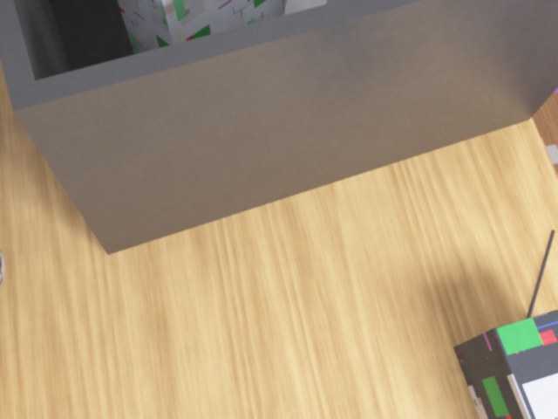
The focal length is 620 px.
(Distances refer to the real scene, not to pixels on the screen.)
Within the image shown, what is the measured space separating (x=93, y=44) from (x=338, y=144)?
9.83 inches

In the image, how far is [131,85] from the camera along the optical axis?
29.2cm

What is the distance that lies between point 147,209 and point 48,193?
116 mm

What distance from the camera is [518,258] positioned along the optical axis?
503 millimetres

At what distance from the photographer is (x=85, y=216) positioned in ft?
1.325

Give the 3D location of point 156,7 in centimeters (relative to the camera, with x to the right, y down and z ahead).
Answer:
(-7.1, -11.6, 35.7)

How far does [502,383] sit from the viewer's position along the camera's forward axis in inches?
15.94

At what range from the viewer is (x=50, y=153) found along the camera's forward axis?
32.0 cm

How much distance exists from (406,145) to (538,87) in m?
0.111

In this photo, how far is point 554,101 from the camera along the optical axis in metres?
1.412

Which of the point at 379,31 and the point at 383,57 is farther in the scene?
the point at 383,57

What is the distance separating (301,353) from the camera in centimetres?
46.5

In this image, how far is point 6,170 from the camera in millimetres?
502

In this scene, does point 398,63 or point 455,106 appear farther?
point 455,106

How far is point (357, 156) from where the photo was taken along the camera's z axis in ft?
1.580

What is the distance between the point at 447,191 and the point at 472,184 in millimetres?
24

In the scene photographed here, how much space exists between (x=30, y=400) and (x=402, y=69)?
34.0 centimetres

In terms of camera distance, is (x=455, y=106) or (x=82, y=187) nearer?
(x=82, y=187)

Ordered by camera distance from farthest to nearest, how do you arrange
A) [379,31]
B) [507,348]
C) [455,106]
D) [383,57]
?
[455,106] → [507,348] → [383,57] → [379,31]

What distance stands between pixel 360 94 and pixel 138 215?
0.173m

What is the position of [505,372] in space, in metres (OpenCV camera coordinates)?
(0.145, 0.104, 0.397)

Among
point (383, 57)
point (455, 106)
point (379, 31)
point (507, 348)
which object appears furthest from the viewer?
point (455, 106)

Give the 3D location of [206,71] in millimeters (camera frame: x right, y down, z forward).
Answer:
(-36, -68, 303)
